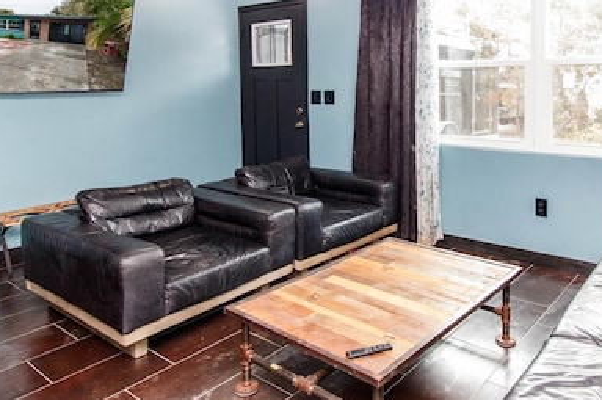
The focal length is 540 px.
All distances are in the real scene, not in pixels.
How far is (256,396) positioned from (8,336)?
1563 mm

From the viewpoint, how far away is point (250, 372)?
247 cm

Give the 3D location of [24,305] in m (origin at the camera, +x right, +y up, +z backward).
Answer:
(-1.68, -0.65, -3.58)

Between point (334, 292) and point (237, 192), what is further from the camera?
point (237, 192)

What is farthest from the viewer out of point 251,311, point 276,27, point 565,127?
point 276,27

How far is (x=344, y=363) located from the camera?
73.4 inches

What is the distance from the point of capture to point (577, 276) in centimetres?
353

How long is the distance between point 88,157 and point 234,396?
3110mm

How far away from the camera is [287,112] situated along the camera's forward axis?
551cm

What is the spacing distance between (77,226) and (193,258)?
25.3 inches

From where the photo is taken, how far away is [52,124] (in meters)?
4.62

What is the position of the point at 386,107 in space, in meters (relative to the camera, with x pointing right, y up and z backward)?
(0.73, 0.78, -4.55)

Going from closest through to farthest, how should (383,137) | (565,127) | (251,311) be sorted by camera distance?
(251,311), (565,127), (383,137)

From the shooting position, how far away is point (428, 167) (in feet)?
14.0

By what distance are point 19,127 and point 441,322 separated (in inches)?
146

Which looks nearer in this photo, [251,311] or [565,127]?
[251,311]

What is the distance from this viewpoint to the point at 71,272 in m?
3.00

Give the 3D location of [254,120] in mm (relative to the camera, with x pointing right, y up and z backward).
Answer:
(-467, 845, -5885)

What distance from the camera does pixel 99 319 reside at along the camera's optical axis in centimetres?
285

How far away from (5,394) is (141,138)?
3010 mm

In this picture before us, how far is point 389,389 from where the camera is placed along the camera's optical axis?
235cm

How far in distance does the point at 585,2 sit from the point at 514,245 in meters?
1.78
